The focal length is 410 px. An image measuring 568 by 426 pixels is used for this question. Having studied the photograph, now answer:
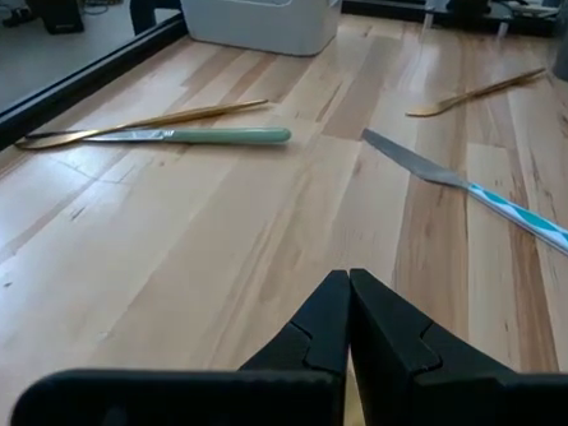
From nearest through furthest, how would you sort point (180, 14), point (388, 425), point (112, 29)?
1. point (388, 425)
2. point (180, 14)
3. point (112, 29)

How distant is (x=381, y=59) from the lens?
506 mm

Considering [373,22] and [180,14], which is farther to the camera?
[373,22]

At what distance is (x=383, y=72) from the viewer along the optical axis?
475 mm

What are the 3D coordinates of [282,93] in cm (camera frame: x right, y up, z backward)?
(-0.1, 12.3, -42.9)

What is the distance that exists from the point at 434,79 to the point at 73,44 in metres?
3.189

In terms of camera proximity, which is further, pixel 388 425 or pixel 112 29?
pixel 112 29

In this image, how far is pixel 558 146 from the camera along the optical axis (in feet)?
1.153

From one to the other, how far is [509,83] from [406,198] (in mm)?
261

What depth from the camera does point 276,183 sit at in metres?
0.313

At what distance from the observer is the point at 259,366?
6.0 cm

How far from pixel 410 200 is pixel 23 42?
3525mm

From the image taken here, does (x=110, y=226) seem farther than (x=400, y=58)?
No

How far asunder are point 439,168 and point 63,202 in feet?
0.922

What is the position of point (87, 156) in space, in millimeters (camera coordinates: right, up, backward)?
(-157, 45, -343)

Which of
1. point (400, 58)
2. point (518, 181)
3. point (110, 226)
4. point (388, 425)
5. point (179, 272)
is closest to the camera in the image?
point (388, 425)

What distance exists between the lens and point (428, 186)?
1.011ft

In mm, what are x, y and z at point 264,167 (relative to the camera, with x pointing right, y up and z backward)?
(-15, 36, -329)

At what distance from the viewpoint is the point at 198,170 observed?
32.7cm

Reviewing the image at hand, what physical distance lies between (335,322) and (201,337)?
15.5 centimetres

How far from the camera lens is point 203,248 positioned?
0.262 m

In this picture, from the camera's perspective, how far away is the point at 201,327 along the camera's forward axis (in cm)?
21.8

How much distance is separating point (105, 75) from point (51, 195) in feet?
0.634
